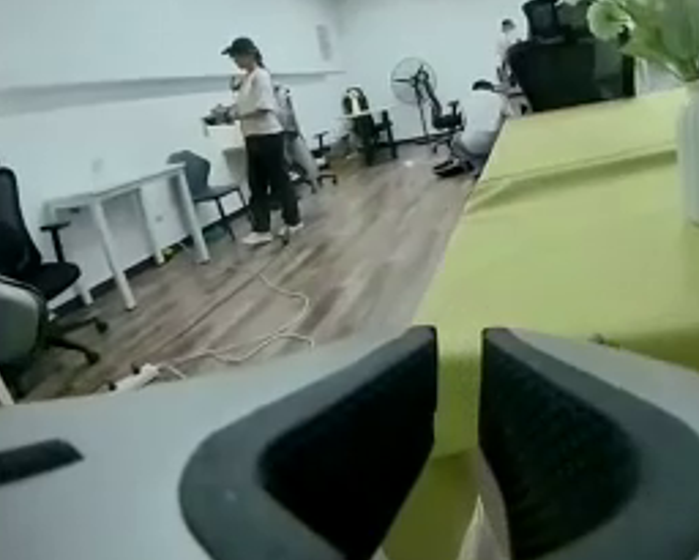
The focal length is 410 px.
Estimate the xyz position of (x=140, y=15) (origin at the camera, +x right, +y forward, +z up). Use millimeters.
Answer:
(-1895, 2942, 2023)

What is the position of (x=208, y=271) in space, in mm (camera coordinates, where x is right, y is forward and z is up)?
(-1008, 3093, 29)

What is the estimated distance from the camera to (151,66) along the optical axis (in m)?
3.164

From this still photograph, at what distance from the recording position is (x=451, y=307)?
30.5 centimetres

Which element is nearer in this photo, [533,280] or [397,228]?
[533,280]

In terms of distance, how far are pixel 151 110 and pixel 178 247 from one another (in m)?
1.187

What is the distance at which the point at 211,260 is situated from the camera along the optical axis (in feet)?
10.930

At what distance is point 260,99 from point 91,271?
1748mm

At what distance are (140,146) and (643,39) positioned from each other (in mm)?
3723

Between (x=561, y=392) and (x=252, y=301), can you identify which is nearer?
(x=561, y=392)

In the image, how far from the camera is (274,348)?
1897 millimetres

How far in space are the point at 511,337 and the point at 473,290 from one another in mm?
224

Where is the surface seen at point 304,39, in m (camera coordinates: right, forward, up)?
(-0.752, 5.002, 3.148)

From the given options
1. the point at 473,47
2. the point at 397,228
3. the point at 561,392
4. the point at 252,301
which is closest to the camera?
the point at 561,392

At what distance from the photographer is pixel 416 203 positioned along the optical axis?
330.0 centimetres

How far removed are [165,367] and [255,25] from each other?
387.6 cm

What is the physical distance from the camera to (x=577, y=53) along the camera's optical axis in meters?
1.074

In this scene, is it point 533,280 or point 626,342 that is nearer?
point 626,342

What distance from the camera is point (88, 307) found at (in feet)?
9.508

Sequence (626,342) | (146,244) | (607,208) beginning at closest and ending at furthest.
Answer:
(626,342)
(607,208)
(146,244)

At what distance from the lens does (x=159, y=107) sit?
3371mm

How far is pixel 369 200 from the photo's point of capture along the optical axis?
3.827 m

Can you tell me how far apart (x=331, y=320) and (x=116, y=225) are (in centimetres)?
218.0
